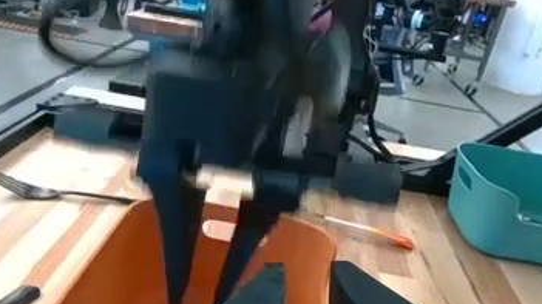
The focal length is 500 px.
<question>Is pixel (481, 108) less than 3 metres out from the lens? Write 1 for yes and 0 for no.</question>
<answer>0</answer>
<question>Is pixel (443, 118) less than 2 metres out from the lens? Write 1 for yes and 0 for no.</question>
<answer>0</answer>
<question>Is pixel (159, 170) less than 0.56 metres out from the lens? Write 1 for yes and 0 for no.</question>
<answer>1</answer>
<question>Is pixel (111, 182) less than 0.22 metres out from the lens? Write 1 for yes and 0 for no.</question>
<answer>0</answer>
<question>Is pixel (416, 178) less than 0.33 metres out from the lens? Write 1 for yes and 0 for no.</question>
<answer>0</answer>
